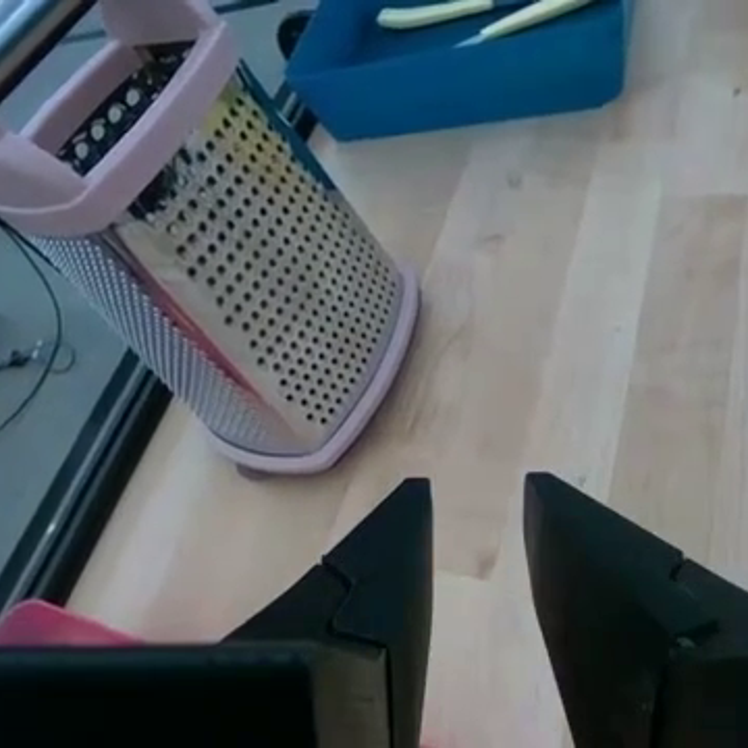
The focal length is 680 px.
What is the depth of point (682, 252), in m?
0.391
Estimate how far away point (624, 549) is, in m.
0.077
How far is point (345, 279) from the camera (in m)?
0.363
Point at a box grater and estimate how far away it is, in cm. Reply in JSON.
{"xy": [165, 188], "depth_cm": 26.1}
